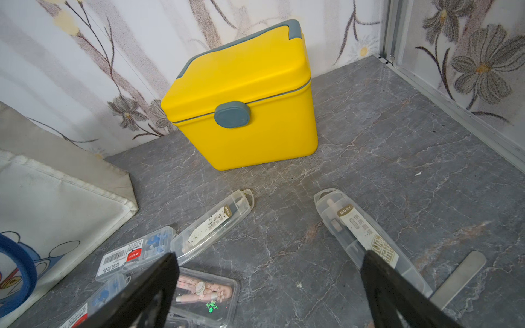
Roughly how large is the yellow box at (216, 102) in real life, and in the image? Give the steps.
Actual span ≈ 19.8 cm
Edge pixels: (165, 112), (310, 85)
Apparent span = sqrt((310 - 165)^2 + (112 - 85)^2) = 147 px
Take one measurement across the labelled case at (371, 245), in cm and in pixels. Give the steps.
Actual span ≈ 4.5 cm
Edge pixels: (353, 261), (386, 233)
Apparent span = sqrt((386 - 353)^2 + (261 - 233)^2) = 43 px
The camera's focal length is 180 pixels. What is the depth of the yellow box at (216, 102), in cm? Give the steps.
Distance = focal length * actual span / apparent span = 180 * 19.8 / 147 = 24.2 cm
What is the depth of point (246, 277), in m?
0.234
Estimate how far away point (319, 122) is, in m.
0.358
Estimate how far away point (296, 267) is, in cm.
22.2
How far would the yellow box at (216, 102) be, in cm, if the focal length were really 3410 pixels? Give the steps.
Distance = focal length * actual span / apparent span = 3410 * 19.8 / 147 = 459.3 cm
